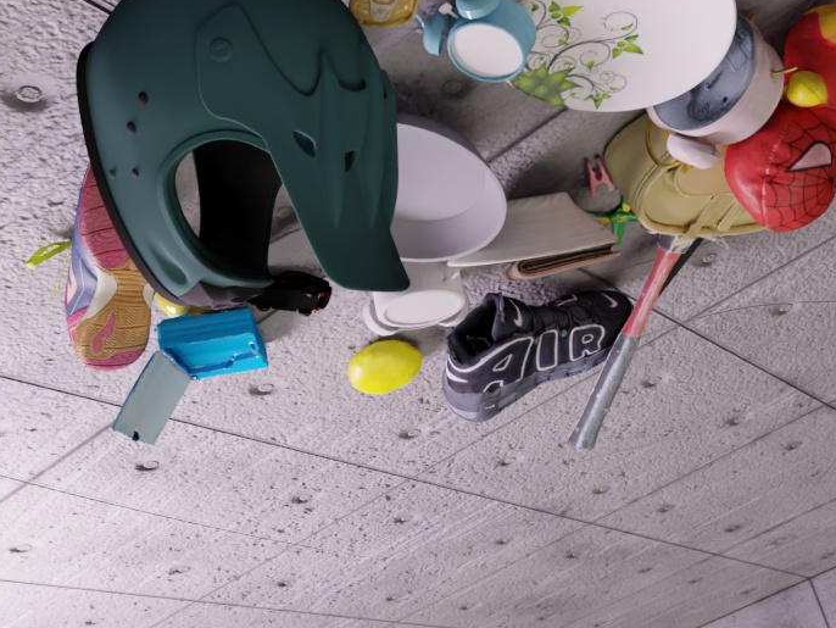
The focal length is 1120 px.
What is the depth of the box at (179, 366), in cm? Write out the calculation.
Opposite edges: (111, 425), (257, 326)
Physical span ≈ 18.3 cm
Span in pixels = √((257 − 111)² + (425 − 326)²) = 176 px
Depth = focal length × physical span ÷ span in pixels = 1120 × 18.3 ÷ 176 = 116.5 cm
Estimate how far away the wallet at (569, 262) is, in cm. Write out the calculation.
Opposite edges: (505, 274), (618, 254)
Physical span ≈ 12.8 cm
Span in pixels = √((618 − 505)² + (274 − 254)²) = 115 px
Depth = focal length × physical span ÷ span in pixels = 1120 × 12.8 ÷ 115 = 124.7 cm
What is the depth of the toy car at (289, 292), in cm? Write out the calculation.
Opposite edges: (249, 299), (325, 307)
Physical span ≈ 8.1 cm
Span in pixels = √((325 − 249)² + (307 − 299)²) = 76 px
Depth = focal length × physical span ÷ span in pixels = 1120 × 8.1 ÷ 76 = 119.4 cm
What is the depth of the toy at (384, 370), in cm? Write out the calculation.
Opposite edges: (347, 367), (420, 367)
Physical span ≈ 8.9 cm
Span in pixels = 420 − 347 = 73 px
Depth = focal length × physical span ÷ span in pixels = 1120 × 8.9 ÷ 73 = 136.5 cm
